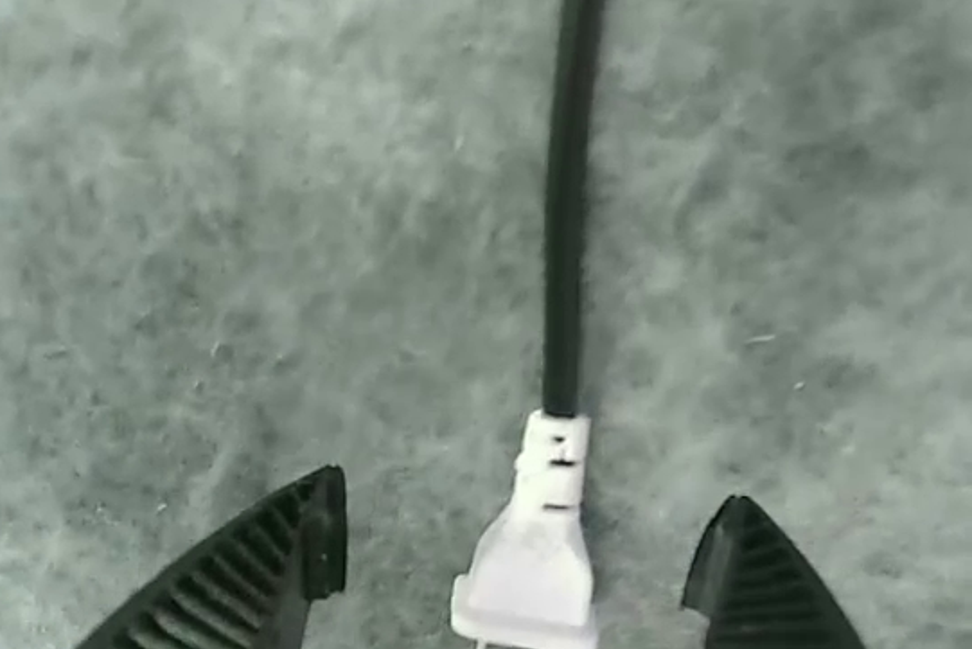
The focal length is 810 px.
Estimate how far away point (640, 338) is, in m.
0.125
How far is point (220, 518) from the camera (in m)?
0.148
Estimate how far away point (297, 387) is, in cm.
13.8
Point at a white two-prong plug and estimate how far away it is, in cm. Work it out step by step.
Location: (523, 595)
Edges: (472, 563), (589, 558)
Size in pixels = √((589 − 472)² + (563 − 558)²) = 117 px
Real size ≈ 1.9 cm
Distance = focal length × real size / size in pixels = 810 × 1.9 / 117 = 13.2 cm
